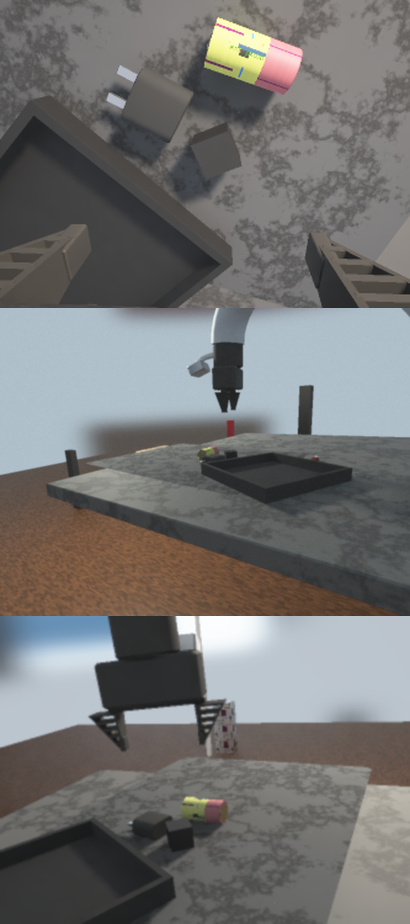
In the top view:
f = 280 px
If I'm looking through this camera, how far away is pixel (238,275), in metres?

Its depth is about 0.285 metres.

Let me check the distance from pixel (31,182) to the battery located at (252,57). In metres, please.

0.217 metres or so.

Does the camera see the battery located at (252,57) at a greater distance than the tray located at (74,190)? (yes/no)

no

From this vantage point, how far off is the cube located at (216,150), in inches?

Roughly 8.2 inches from the viewpoint.

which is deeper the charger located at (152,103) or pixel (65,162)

Pixel (65,162) is further.

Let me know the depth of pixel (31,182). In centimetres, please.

I'd say 25.7 centimetres.

